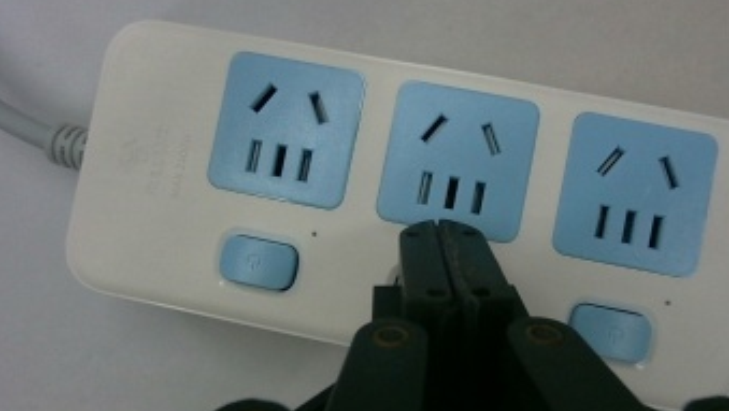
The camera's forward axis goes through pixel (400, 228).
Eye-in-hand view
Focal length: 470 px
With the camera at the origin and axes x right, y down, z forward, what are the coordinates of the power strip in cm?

(-3.0, -2.0, 11.6)

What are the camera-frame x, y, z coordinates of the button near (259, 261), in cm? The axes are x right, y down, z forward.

(-3.5, 0.8, 11.4)

